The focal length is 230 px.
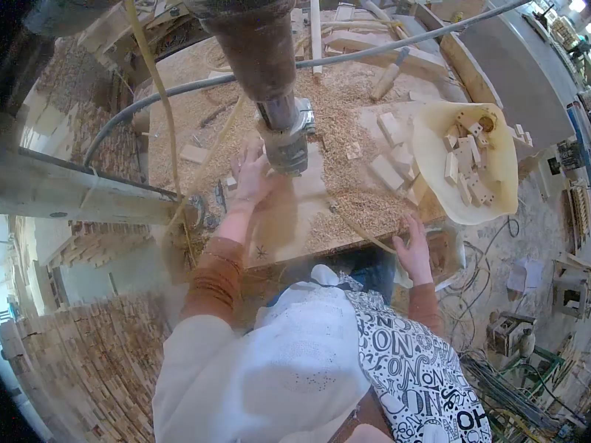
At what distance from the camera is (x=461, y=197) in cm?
52.8

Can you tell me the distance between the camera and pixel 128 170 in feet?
4.339

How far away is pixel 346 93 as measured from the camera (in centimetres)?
58.3

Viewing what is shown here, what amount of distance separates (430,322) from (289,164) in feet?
5.350

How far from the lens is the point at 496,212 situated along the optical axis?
519 mm

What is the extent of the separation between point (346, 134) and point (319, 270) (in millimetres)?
349

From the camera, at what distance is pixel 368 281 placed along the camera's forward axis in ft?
2.345

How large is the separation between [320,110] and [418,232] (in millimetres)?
393

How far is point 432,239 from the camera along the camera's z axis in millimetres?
983

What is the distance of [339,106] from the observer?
55.5 cm

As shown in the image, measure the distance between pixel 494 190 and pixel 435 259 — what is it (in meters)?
0.590

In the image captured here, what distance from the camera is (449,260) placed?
0.936 m

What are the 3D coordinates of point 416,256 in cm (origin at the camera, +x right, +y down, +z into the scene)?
(25.6, 7.6, 43.2)

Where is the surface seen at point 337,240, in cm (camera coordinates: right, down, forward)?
(10.2, 4.6, 54.4)

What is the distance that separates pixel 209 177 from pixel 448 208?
61.6cm

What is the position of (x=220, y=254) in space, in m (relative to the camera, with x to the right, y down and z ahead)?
(-0.140, 0.062, 0.409)

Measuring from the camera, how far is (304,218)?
55.3 centimetres

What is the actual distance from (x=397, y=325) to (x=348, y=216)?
325mm
